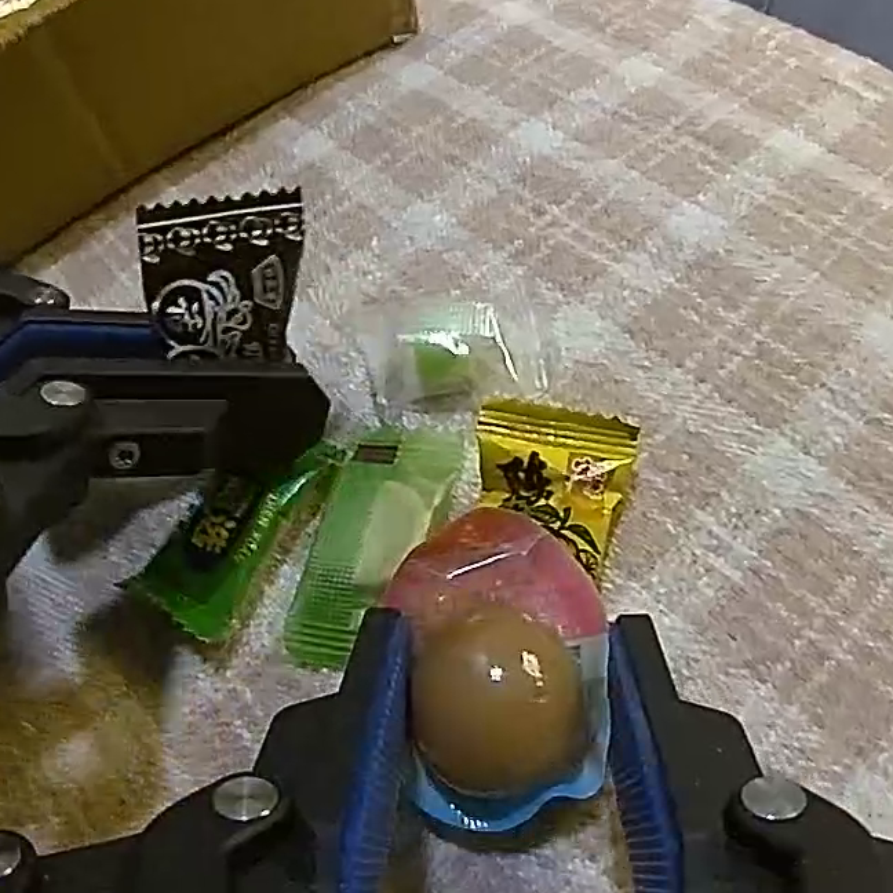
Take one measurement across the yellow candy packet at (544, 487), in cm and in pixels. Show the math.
True size ≈ 2.5 cm
Edges: (480, 474), (626, 505)
Size in the image = sqrt((626 - 480)^2 + (505 - 474)^2) = 149 px
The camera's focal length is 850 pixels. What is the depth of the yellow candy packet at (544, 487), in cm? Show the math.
Depth = focal length * true size / size in the image = 850 * 2.5 / 149 = 14.3 cm
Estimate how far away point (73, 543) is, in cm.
15.9
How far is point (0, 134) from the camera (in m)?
0.179
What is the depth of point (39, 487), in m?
0.098
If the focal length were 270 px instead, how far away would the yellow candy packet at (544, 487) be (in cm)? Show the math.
Depth = focal length * true size / size in the image = 270 * 2.5 / 149 = 4.5 cm
